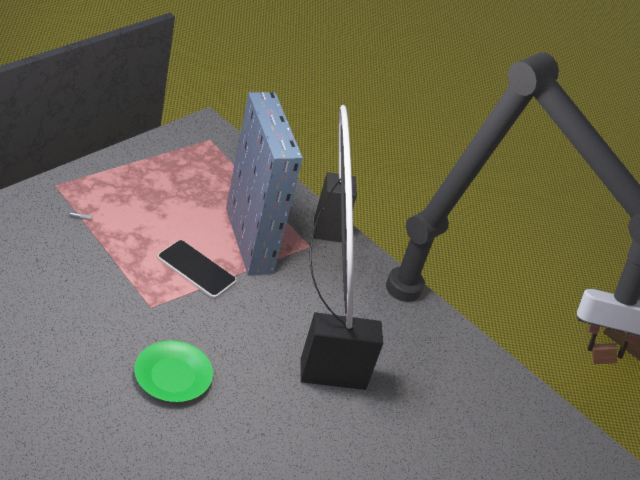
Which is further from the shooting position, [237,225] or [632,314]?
[237,225]

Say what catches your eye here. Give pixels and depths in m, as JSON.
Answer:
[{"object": "box", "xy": [263, 182], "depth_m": 2.062}, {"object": "phone", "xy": [197, 268], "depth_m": 2.173}]

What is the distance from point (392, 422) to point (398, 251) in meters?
1.612

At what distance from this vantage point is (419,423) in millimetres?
2012

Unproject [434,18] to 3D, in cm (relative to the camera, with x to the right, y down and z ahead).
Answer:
(50.7, -98.1, 475.0)

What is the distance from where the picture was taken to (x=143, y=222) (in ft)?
7.382

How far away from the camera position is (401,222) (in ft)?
12.109

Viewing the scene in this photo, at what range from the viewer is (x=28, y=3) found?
13.737ft

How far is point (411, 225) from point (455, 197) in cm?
12.8

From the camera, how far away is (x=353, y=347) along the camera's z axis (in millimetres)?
1958

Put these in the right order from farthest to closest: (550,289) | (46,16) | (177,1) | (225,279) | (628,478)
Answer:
1. (177,1)
2. (46,16)
3. (550,289)
4. (225,279)
5. (628,478)

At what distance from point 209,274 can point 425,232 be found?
44.3 centimetres

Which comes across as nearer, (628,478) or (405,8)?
(628,478)

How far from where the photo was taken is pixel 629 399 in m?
3.303

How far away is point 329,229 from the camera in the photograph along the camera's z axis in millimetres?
2305

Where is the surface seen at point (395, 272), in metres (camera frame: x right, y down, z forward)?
(0.158, 0.068, 2.248)

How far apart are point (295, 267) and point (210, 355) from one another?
1.030 ft

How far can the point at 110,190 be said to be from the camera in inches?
90.57
